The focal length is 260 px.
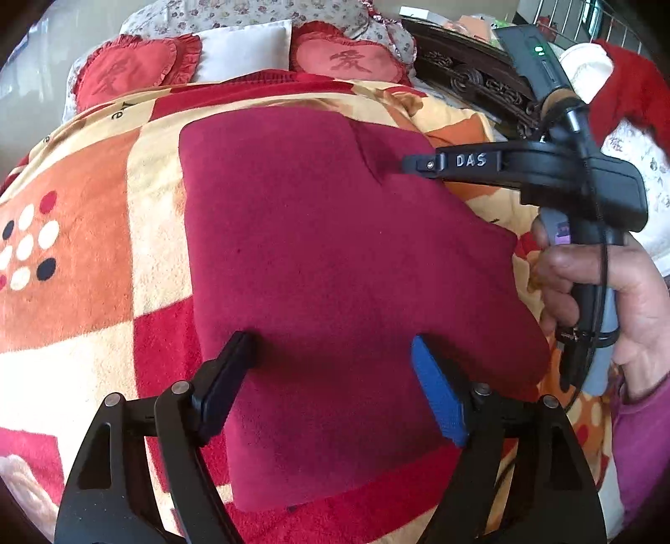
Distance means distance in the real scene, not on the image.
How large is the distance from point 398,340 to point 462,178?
88 mm

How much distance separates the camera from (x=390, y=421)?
0.336 feet

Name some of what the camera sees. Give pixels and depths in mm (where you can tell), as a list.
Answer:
- white pillow [247,48]
- magenta sleeve [640,443]
- dark red garment [335,260]: 128 mm
- blanket [84,260]

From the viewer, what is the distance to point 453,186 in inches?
10.63

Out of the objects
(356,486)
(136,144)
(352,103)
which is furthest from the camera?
(352,103)

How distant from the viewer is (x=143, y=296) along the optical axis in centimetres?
15.3

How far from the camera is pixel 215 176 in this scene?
0.140 meters

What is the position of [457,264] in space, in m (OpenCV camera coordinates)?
(0.071, -0.005, 0.134)

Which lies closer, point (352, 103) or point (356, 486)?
point (356, 486)

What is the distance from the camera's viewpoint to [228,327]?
114 millimetres

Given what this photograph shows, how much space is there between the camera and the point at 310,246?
12.9cm

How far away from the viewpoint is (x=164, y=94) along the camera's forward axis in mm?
259

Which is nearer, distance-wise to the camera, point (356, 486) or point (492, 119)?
point (356, 486)

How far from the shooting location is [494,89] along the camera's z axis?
0.674m

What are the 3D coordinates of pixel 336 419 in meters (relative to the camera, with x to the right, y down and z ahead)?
(0.002, 0.065, 0.101)

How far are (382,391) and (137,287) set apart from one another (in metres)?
0.181

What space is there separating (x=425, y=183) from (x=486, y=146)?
0.056m

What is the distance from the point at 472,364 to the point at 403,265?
2.55 inches
